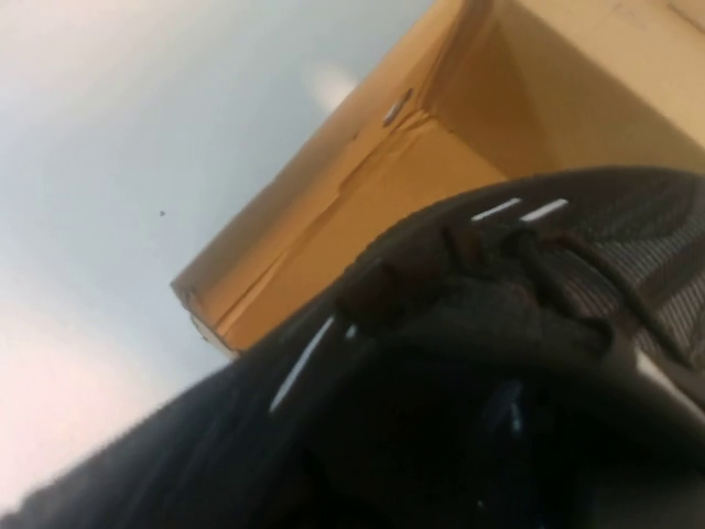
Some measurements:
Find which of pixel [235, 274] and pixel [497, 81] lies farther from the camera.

Pixel [497, 81].

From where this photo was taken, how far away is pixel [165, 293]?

39.0 cm.

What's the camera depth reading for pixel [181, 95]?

42.3 cm.

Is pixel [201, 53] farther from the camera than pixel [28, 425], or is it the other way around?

Pixel [201, 53].

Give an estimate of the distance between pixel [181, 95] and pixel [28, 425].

21.6 cm.

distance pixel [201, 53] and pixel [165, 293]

16.0 cm.

